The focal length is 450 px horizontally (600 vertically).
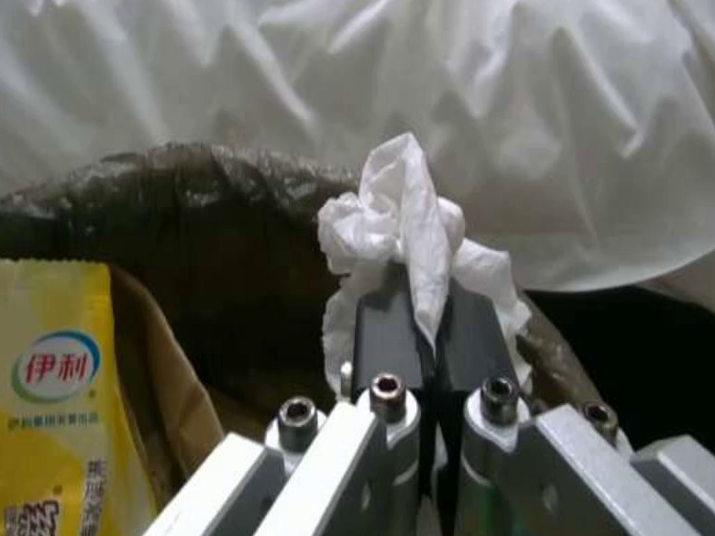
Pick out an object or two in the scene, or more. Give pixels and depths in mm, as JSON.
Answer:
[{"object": "tissue", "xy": [404, 219], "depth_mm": 123}]

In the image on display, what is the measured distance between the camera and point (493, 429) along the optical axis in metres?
0.087

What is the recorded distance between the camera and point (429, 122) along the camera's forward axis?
30.9cm

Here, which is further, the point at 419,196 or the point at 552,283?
the point at 552,283

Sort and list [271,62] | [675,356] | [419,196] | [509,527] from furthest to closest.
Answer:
[675,356]
[271,62]
[419,196]
[509,527]

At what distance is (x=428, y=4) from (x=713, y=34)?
0.196 m

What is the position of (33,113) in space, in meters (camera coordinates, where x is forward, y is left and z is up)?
(0.309, 0.219, 0.078)

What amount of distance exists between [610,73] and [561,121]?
0.040 meters

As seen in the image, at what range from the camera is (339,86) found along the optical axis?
0.285 metres

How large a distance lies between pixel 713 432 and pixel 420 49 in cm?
41.2

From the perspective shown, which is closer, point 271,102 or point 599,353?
point 271,102

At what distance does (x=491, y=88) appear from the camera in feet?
1.016

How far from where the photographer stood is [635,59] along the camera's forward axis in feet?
0.988

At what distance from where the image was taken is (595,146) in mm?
303

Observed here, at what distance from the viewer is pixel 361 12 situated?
285 millimetres

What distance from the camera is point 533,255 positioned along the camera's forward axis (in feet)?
1.058

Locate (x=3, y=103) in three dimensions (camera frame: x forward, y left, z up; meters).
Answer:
(0.309, 0.238, 0.083)

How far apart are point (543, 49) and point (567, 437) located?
0.286 m
